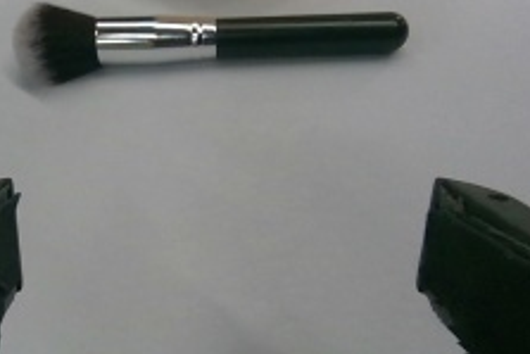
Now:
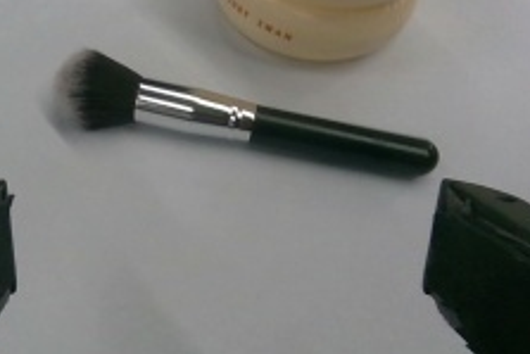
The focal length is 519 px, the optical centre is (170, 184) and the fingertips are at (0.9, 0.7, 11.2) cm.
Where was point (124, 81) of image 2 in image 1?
[81, 24]
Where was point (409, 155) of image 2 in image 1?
[378, 29]
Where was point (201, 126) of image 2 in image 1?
[166, 51]
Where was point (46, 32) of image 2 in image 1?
[0, 13]
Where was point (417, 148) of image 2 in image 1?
[384, 21]
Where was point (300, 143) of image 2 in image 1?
[267, 43]
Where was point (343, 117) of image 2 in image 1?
[303, 12]
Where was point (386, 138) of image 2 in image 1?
[350, 19]
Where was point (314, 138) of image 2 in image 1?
[280, 36]
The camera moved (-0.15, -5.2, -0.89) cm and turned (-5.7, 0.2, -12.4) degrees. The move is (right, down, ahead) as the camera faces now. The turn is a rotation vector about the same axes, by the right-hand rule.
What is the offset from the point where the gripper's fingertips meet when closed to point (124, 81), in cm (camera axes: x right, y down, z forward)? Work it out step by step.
Match in image 1: (81, 24)
Lens distortion: small
With the camera's turn undone = (81, 24) rotated by (5.7, -0.2, 12.4) degrees = (119, -51)
Disparity in y = -51 − 81 = -132 px
Pixels from centre = -51 − 184 = -235 px
Depth = (focal length × move down − pixels from centre × move ahead) / disparity = (519 × (-5.2) − (-235) × (-0.89)) / (-132) = (-2698.8 − 209.15) / (-132) = -2907.95 / (-132) = 22.0 cm
Right of the camera = (x − centre x) × depth / focal length = (124 − 170) × 22.0 / 519 = -1.9 cm
Down from the camera = (y − centre y) × depth / focal length = (81 − 184) × 22.0 / 519 = -4.4 cm
From the fingertips = (right, down, depth) − fingertips = (-1.9, -4.4, 22.0) − (0.9, 0.7, 11.2) = (-2.8, -5.1, 10.8) cm
Would the fingertips close on that exact spot? no
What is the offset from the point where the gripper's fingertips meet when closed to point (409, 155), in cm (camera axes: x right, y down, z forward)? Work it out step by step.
Match in image 1: (378, 29)
Lens distortion: small
With the camera's turn undone = (378, 29) rotated by (5.7, -0.2, 12.4) degrees = (417, 22)
Disparity in y = 22 − 155 = -133 px
Pixels from centre = 22 − 184 = -162 px
Depth = (focal length × move down − pixels from centre × move ahead) / disparity = (519 × (-5.2) − (-162) × (-0.89)) / (-133) = (-2698.8 − 144.18) / (-133) = -2842.98 / (-133) = 21.4 cm
Right of the camera = (x − centre x) × depth / focal length = (409 − 170) × 21.4 / 519 = 9.9 cm
Down from the camera = (y − centre y) × depth / focal length = (155 − 184) × 21.4 / 519 = -1.2 cm
From the fingertips = (right, down, depth) − fingertips = (9.9, -1.2, 21.4) − (0.9, 0.7, 11.2) = (9.0, -1.9, 10.2) cm
Would the fingertips close on that exact spot? no
